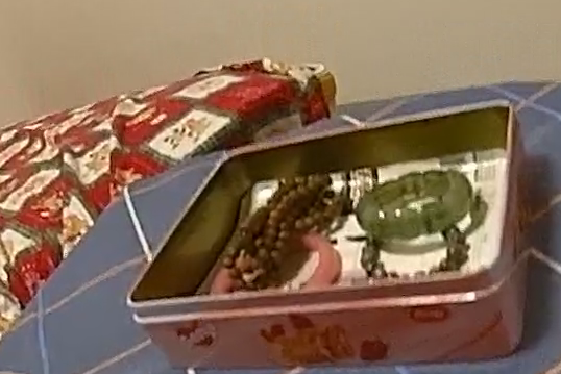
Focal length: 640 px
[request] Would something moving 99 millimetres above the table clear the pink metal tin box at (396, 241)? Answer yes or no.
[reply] Yes.
